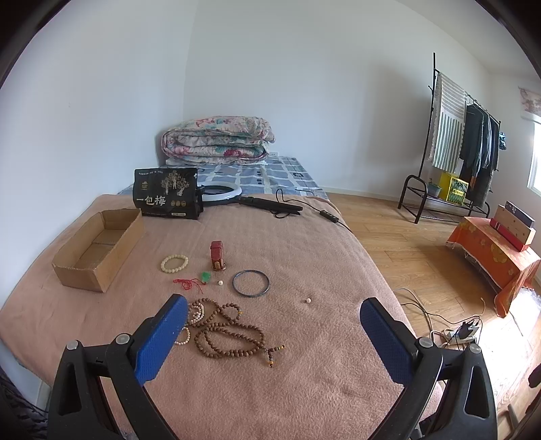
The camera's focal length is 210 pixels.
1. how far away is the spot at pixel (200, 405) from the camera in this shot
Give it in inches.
Estimated at 7.2 in.
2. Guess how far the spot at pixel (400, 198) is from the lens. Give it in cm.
About 177.9 cm.
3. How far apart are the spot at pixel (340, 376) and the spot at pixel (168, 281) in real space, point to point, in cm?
Roughly 34.5 cm in a straight line.
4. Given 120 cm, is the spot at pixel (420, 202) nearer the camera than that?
no
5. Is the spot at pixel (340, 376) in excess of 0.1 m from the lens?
yes
